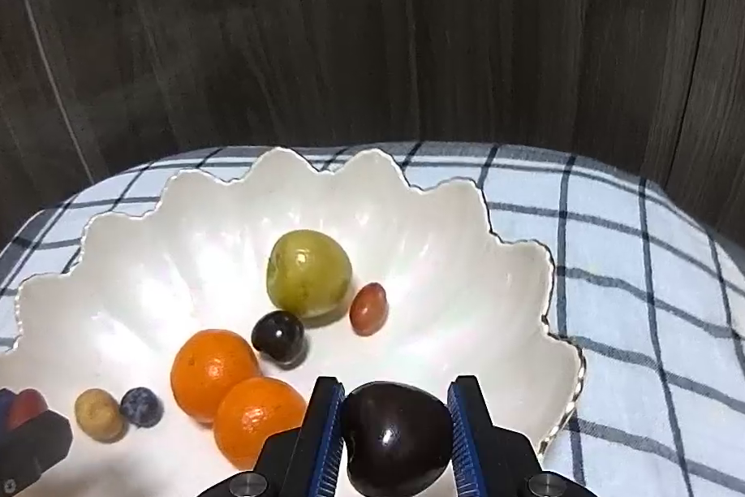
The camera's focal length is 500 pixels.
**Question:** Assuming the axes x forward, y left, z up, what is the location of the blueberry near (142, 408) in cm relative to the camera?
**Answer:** (22.5, 13.0, -7.9)

